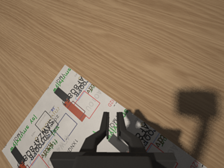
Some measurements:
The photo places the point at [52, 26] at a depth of 26.5cm.
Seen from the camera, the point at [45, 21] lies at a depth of 27.4cm.
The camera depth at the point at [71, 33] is 24.6cm.
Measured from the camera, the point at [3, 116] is 23.9cm away.
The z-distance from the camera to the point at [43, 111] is 21.8cm.
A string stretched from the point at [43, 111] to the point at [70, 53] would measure 12.8cm.
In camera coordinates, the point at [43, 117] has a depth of 21.4cm.
